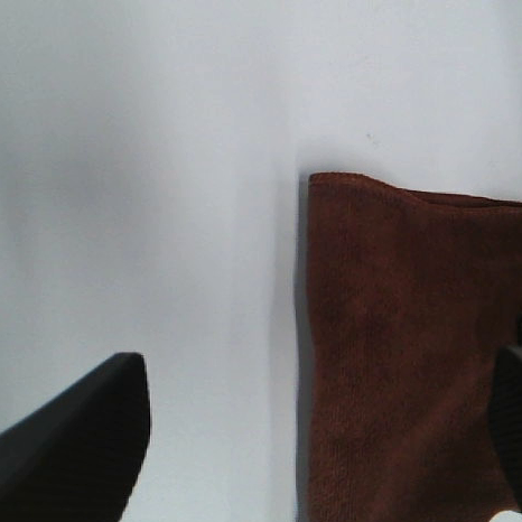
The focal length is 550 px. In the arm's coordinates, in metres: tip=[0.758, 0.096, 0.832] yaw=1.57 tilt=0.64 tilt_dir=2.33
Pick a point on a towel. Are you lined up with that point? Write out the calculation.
Towel: at (421, 335)
Going straight down, the gripper lands at: (182, 339)
Error right in the picture ≈ 0.115 m
Error up in the picture ≈ -0.003 m
Picture right, in the arm's axes = (cos(yaw), sin(yaw)) = (cos(1.57), sin(1.57)) = (0.001, 1.000)
Picture up, in the arm's axes = (-sin(yaw), cos(yaw)) = (-1.000, 0.001)
Move = error right × picture right + error up × picture up = 0.115 × (0.001, 1.000) + (-0.003) × (-1.000, 0.001) = (0.003, 0.115) m
Target = tip + move = (0.758, 0.096) + (0.003, 0.115) = (0.761, 0.211) m
Length of the move = √(0.003² + 0.115²) = 0.115 m
Lined up (within 0.02 m)? 0.115 ≥ 0.02, so no
